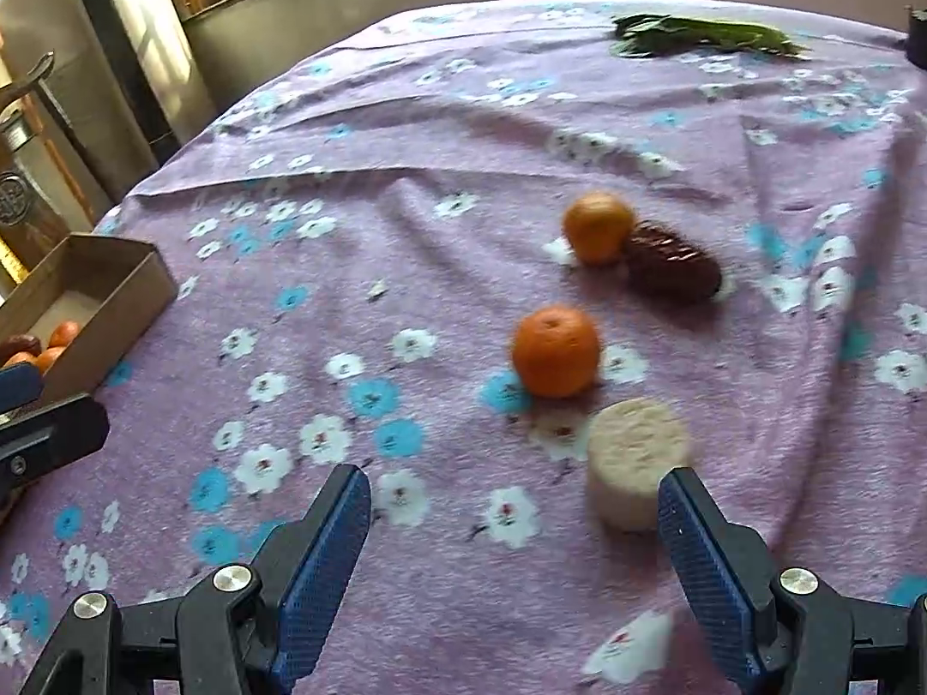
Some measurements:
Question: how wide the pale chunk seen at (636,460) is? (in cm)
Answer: Maybe 3.0 cm.

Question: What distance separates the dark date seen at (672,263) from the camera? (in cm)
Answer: Roughly 20.4 cm from the viewpoint.

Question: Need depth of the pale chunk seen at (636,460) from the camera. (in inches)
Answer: Around 5.6 in.

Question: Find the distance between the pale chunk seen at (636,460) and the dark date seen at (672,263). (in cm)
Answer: approx 9.4 cm

